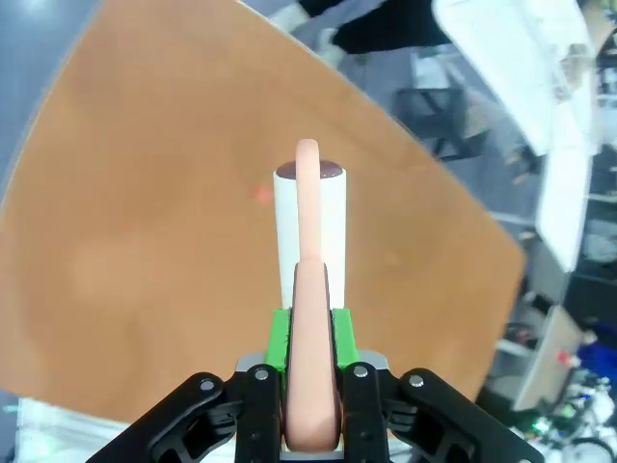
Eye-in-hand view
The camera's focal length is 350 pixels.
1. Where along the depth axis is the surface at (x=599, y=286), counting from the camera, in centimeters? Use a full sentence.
The camera sees the surface at (x=599, y=286) at a depth of 322.1 centimeters.
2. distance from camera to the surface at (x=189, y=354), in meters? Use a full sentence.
In this image, the depth of the surface at (x=189, y=354) is roughly 0.431 meters.
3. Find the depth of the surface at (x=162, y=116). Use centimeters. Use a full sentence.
The surface at (x=162, y=116) is at a depth of 37.1 centimeters.
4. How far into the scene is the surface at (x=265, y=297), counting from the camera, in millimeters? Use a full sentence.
Measured from the camera, the surface at (x=265, y=297) is 484 millimeters away.
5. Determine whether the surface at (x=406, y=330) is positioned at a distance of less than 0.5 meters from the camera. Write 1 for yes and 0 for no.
0
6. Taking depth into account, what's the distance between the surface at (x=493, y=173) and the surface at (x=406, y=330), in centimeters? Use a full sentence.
The surface at (x=406, y=330) lies at a distance from the surface at (x=493, y=173) of about 192.3 centimeters.
